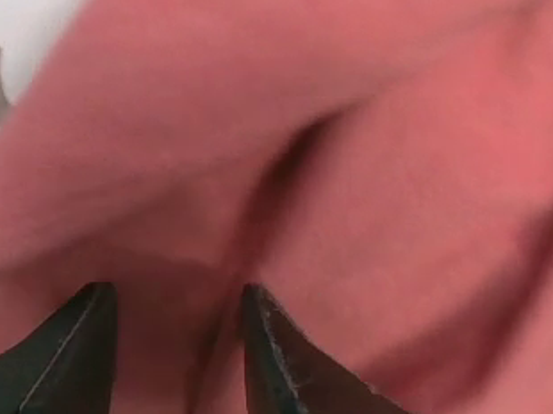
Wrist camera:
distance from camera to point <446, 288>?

6.3 in.

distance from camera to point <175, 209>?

5.8 in.

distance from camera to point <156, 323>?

6.0 in.

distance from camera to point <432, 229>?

6.1 in.

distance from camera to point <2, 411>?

3.2 in.

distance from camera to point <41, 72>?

5.2 in.

